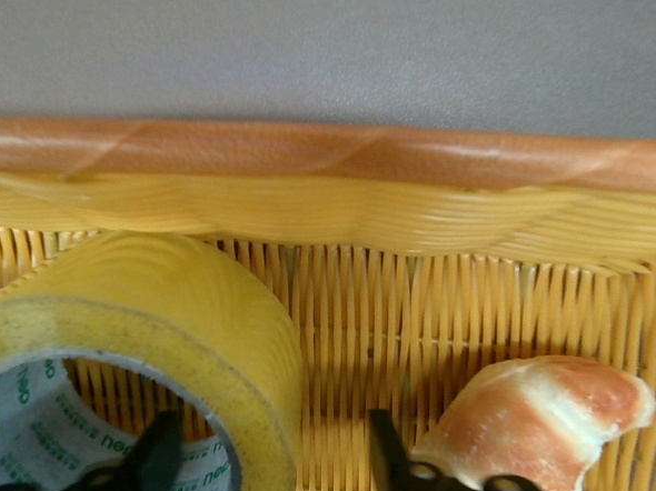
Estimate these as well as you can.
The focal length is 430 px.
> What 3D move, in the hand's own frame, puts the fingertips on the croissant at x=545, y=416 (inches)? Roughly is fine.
3 inches to the right / 1 inch up / 1 inch back.
